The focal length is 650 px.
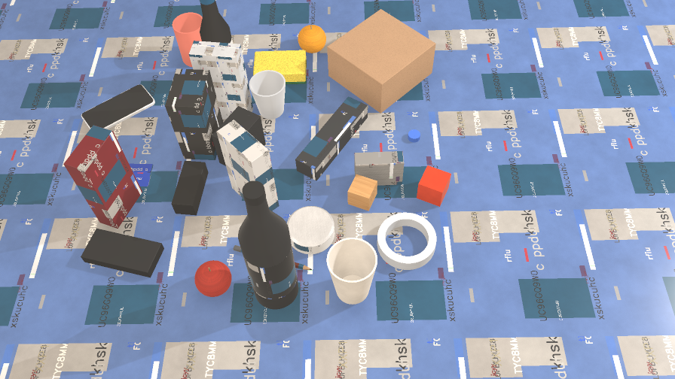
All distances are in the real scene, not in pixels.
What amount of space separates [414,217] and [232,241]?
13.04 inches

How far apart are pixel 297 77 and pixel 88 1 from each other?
0.593 meters

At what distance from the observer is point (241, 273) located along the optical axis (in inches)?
44.63

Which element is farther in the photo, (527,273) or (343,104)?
(343,104)

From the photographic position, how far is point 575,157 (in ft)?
4.127

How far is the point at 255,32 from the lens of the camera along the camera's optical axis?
1.484 meters

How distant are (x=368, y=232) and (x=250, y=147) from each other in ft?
0.882

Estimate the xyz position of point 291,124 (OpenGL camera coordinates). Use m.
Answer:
(-0.095, 0.133, -1.325)

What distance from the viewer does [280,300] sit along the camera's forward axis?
106.8 centimetres

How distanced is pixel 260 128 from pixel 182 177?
0.174 m

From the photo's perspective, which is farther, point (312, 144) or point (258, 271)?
point (312, 144)

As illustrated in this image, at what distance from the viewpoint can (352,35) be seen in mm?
1344

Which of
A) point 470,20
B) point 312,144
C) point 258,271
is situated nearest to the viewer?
point 258,271

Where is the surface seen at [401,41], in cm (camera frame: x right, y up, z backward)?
(13.1, 30.4, -133.1)

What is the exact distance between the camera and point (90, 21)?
4.990 feet

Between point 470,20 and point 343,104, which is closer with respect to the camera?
point 343,104

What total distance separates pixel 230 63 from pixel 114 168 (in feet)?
0.930

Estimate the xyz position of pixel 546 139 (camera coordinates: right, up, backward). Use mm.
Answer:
(415, 99, -1285)

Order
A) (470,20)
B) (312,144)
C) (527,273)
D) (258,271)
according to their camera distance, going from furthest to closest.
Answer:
(470,20)
(312,144)
(527,273)
(258,271)

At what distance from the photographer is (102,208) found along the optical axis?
1142 millimetres

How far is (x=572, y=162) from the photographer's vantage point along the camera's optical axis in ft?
4.105

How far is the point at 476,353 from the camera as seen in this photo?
1.041 metres

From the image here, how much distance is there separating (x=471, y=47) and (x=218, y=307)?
0.794 m
